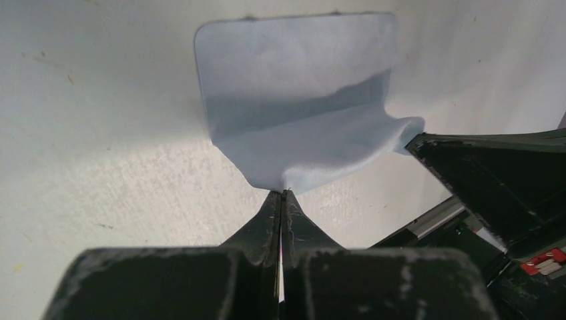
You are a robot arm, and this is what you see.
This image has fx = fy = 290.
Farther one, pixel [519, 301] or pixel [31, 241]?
Pixel [519, 301].
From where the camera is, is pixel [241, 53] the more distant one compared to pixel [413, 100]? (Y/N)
N.
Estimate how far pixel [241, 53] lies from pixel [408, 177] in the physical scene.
Approximately 224mm.
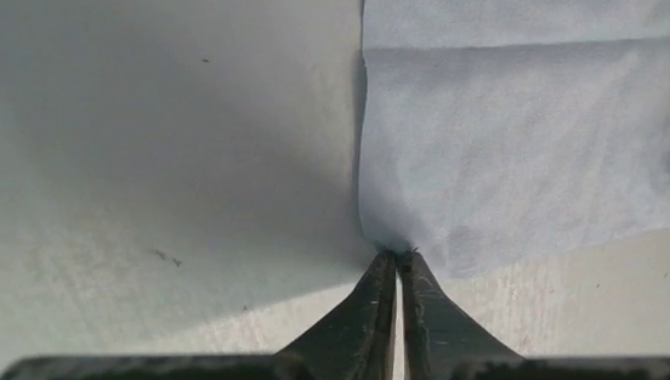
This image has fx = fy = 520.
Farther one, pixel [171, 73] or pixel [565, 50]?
Pixel [565, 50].
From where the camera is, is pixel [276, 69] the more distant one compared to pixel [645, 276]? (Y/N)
N.
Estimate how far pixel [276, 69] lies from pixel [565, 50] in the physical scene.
Approximately 82mm.
